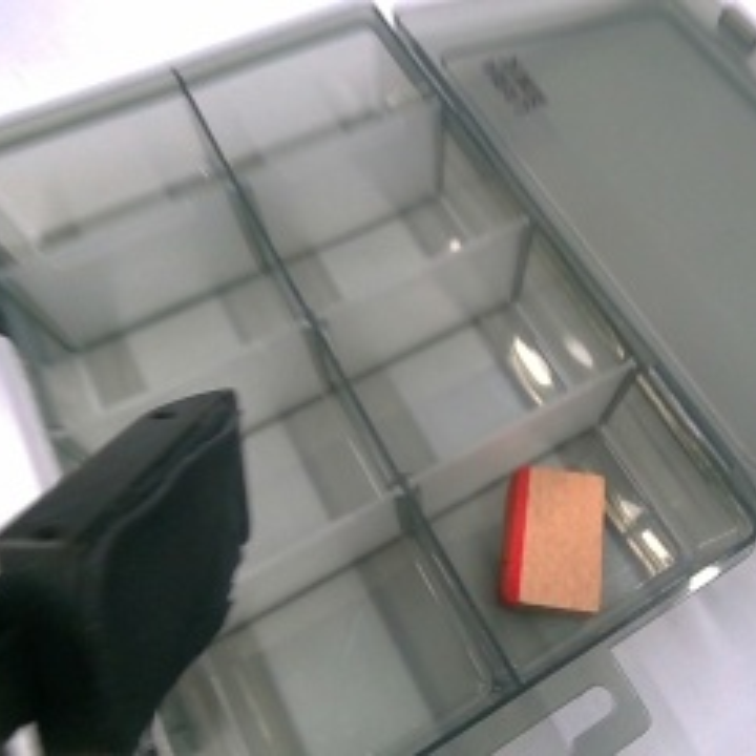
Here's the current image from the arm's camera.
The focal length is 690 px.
the small cork block at (555, 496) width (real) = 0.9in.
object length the small cork block at (555, 496) = 1.3in.
the box at (376, 222)–the small cork block at (555, 496) distance = 4.4in.
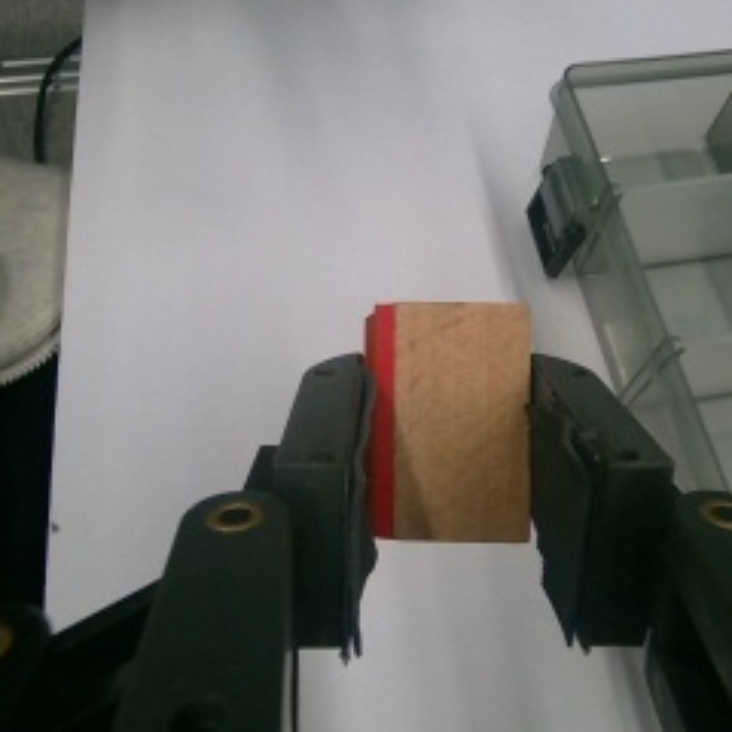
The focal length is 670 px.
the wooden block at (446, 346) width (real) = 0.7in.
object length the wooden block at (446, 346) = 1.2in.
